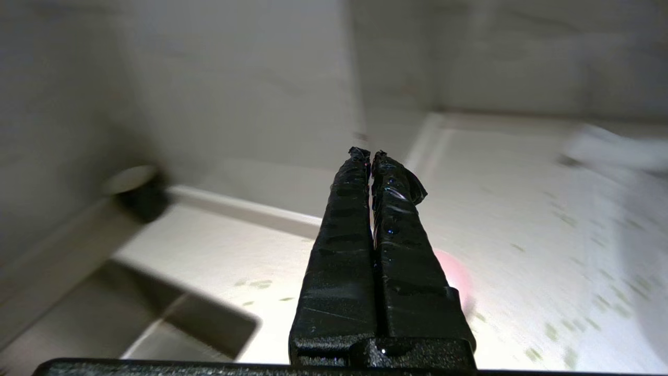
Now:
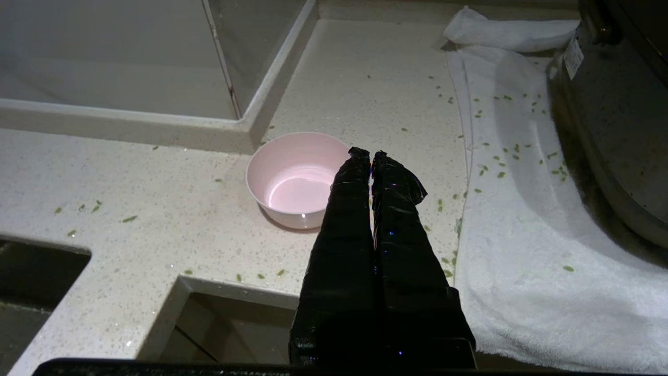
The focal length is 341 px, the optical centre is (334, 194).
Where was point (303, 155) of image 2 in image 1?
hidden
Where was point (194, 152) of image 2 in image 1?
hidden
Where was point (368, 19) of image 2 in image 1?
[489, 131]
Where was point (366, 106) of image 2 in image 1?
[482, 220]
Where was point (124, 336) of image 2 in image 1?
out of view
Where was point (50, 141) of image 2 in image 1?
[237, 227]
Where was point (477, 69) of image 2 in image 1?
[601, 190]
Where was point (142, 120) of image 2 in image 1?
[302, 221]
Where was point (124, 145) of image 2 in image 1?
[286, 237]
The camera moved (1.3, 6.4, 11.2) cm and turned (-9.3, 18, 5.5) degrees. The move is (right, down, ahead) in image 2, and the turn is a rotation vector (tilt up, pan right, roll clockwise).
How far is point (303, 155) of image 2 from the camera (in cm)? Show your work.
Same point in image 1: hidden, so can't triangulate
Depth ≈ 41.9 cm
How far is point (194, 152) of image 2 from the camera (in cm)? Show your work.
Same point in image 1: hidden, so can't triangulate
Depth ≈ 45.0 cm
